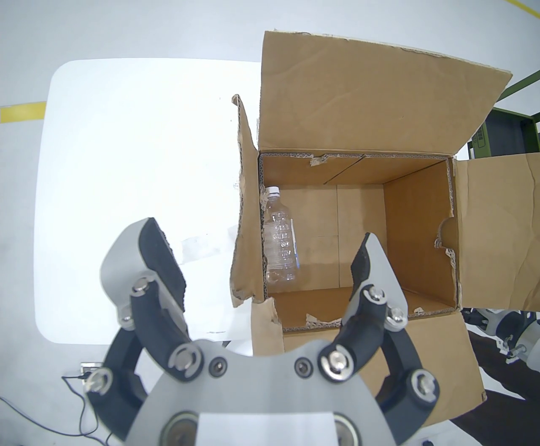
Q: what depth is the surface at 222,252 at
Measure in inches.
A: 16.1 in
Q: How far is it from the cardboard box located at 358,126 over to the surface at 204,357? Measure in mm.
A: 279 mm
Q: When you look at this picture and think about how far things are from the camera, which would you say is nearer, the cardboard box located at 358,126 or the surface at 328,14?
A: the cardboard box located at 358,126
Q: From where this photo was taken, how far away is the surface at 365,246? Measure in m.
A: 0.110 m
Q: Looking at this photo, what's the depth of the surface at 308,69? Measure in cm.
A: 18.8 cm
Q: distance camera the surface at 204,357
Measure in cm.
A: 6.0 cm
